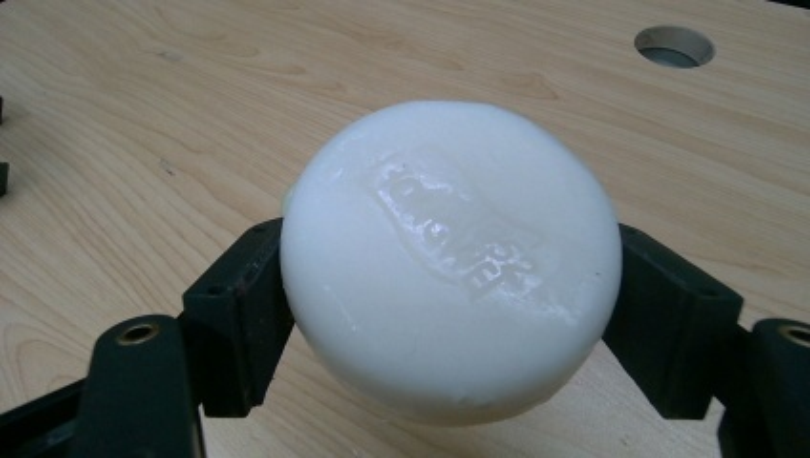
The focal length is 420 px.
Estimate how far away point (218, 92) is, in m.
0.294
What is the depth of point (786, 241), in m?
0.195
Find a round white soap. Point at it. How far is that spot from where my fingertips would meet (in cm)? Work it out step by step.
Where the fingertips would meet: at (437, 253), depth: about 11.2 cm
Round white soap: at (451, 245), depth: about 7.0 cm
Ahead = object depth - fingertip depth = 7.0 - 11.2 = -4.2 cm
Right of the fingertips: about -0.1 cm
Down from the fingertips: about -0.4 cm
Distance = sqrt(ahead^2 + right^2 + down^2) = sqrt((-4.2)^2 + (-0.1)^2 + (-0.4)^2) = 4.2 cm
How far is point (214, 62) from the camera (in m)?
0.316
